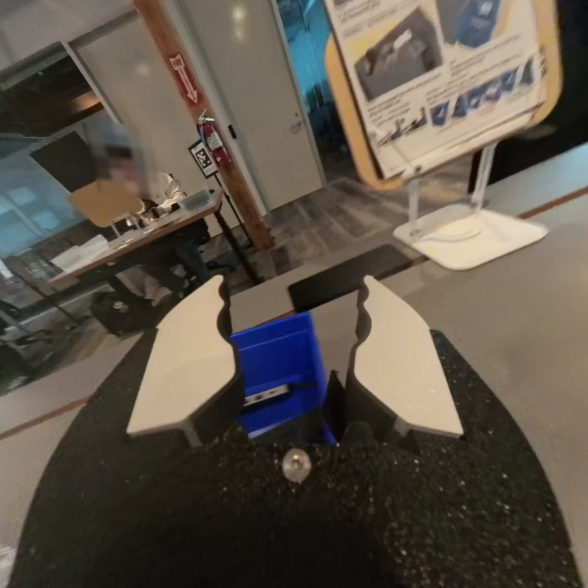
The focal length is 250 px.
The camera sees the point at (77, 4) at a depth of 240 cm.
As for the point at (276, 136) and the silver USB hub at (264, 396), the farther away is the point at (276, 136).
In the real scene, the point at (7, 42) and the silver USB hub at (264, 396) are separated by 439 cm, point to point.
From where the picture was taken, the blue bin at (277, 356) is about 35 cm away.
